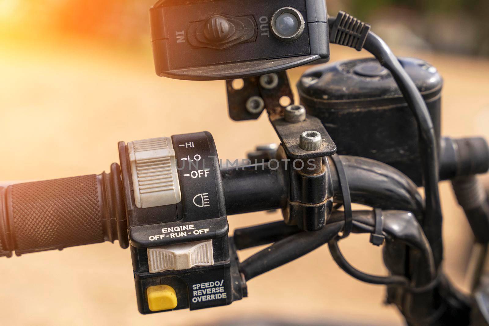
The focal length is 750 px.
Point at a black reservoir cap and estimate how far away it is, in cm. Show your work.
Location: (365, 83)
Edge pixels: (297, 86), (442, 79)
Apparent span = √((442 − 297)² + (86 − 79)²) = 145 px
True span ≈ 7.5 cm
Distance from the camera = focal length × true span / apparent span = 750 × 7.5 / 145 = 38.8 cm
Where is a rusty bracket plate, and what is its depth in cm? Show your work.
Location: (277, 115)
Edge pixels: (226, 80), (331, 155)
Apparent span = √((331 − 226)² + (155 − 80)²) = 129 px
True span ≈ 6.7 cm
Distance from the camera = focal length × true span / apparent span = 750 × 6.7 / 129 = 39.0 cm
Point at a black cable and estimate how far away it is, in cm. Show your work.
Location: (417, 105)
Edge pixels: (342, 11), (440, 261)
Apparent span = √((440 − 342)² + (261 − 11)²) = 269 px
True span ≈ 13.2 cm
Distance from the camera = focal length × true span / apparent span = 750 × 13.2 / 269 = 36.8 cm
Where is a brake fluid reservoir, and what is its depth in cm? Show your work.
Location: (371, 109)
Edge pixels: (299, 79), (439, 137)
Apparent span = √((439 − 299)² + (137 − 79)²) = 152 px
True span ≈ 7.8 cm
Distance from the camera = focal length × true span / apparent span = 750 × 7.8 / 152 = 38.5 cm
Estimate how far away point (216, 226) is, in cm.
33.3
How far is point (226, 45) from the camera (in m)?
0.339
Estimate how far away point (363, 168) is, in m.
0.365
